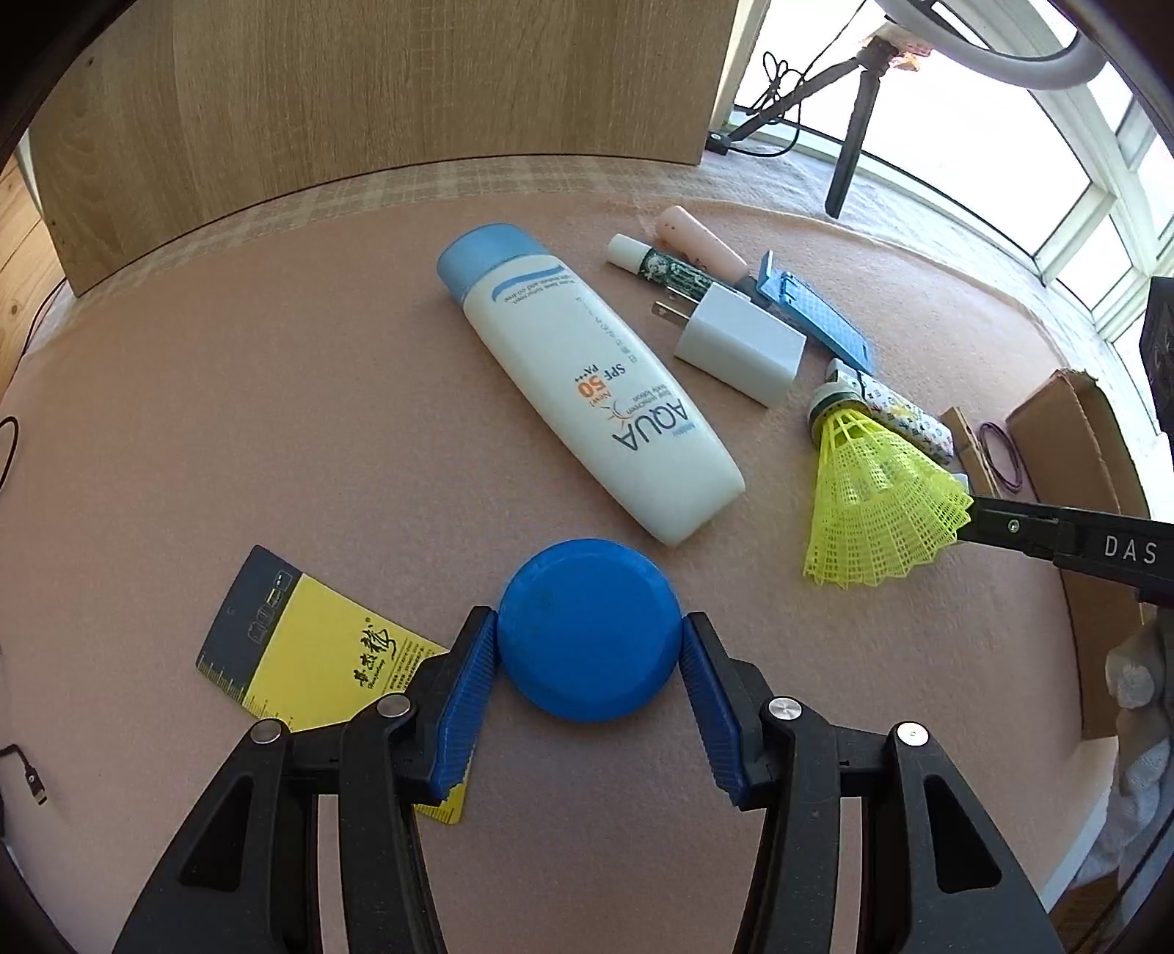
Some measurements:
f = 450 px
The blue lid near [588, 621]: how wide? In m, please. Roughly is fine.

0.05

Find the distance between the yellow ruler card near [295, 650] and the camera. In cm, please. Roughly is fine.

11

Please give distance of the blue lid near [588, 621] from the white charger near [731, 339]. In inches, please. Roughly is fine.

5

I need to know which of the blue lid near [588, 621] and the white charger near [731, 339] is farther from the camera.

white charger

